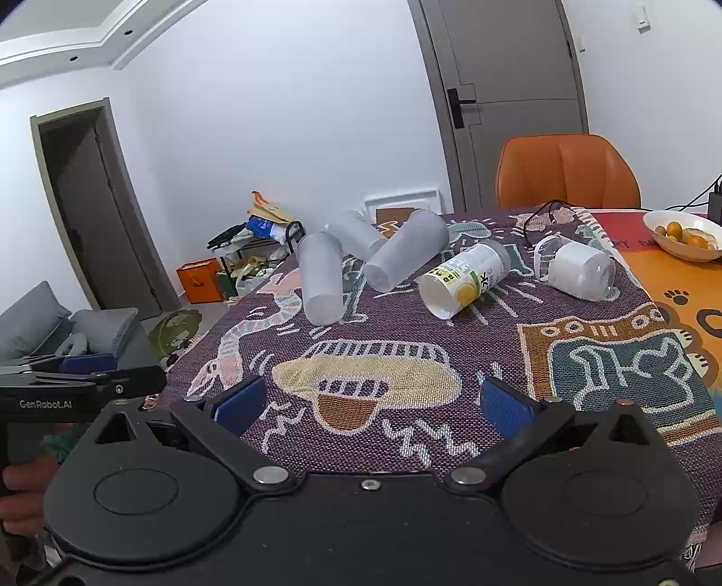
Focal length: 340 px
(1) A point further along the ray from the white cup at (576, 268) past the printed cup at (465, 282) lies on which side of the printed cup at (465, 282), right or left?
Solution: left
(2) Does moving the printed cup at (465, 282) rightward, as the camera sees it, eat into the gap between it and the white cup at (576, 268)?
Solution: yes
